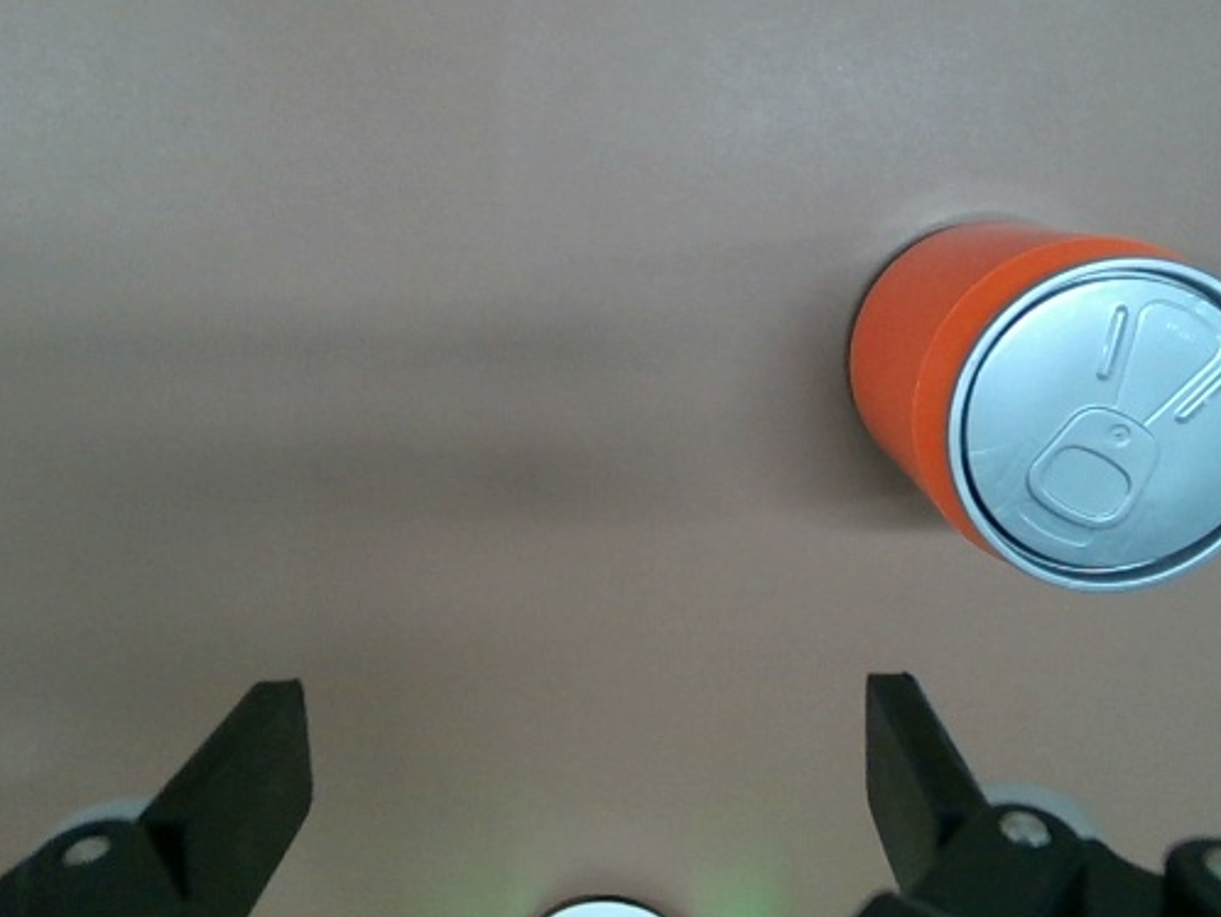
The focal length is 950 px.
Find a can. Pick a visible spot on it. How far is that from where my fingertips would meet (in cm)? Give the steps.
Where the fingertips would meet: at (588, 690), depth ~ 16.4 cm
Can: at (1077, 391), depth ~ 44.2 cm
Forward = object depth - fingertip depth = 44.2 - 16.4 = 27.8 cm
Right of the fingertips ~ 21.0 cm
Down from the fingertips ~ -3.8 cm
Total distance = sqrt(forward**2 + right**2 + down**2) = sqrt(27.8**2 + 21.0**2 + (-3.8)**2) = 35.0 cm
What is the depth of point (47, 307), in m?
0.657
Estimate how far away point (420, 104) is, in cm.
62.5
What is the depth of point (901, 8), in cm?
60.6
